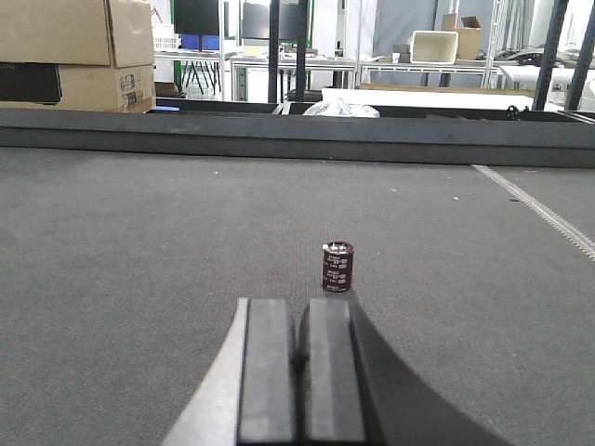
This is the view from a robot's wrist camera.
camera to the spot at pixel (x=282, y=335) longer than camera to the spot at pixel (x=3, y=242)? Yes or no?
No
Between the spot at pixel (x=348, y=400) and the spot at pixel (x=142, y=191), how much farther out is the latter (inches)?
24.1
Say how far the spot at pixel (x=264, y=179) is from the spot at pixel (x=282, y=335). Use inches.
26.7
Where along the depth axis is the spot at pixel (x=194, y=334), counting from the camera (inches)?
15.1
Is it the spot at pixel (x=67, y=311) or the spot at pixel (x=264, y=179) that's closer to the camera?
spot at pixel (x=67, y=311)
